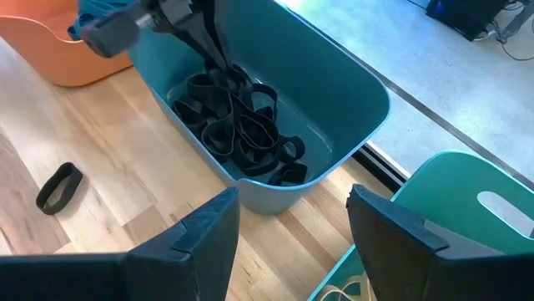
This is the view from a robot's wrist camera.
Q: In gripper-forward terms, how far away is the teal basket at (335,99) from the tips? [centimeters]
A: 25.1
Q: In gripper-forward terms, how far away is the orange basket at (37,38) from the tips? [centimeters]
A: 21.9
Q: Quick one: lateral offset from the jaws to the teal basket at (335,99)? [centimeters] Use signs: + is right.
A: +6.9
Q: In gripper terms, how much left/right and up/down until the tool tip points at the orange basket at (37,38)? [centimeters] Use signs: + is right and up.
A: (-26.5, +6.7)
